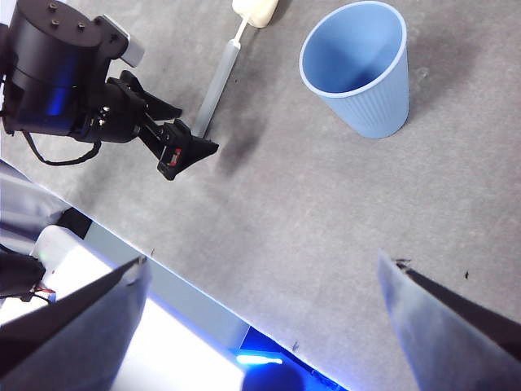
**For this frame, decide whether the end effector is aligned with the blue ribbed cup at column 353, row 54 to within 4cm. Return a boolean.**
false

